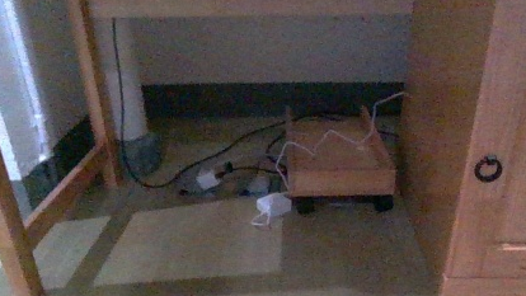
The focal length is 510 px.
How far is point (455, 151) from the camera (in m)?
0.841
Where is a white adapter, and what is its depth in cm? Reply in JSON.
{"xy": [273, 206], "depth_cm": 120.8}
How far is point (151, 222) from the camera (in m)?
1.176
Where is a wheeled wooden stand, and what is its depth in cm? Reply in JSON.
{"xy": [361, 174], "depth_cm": 119.2}
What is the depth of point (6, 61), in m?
1.005
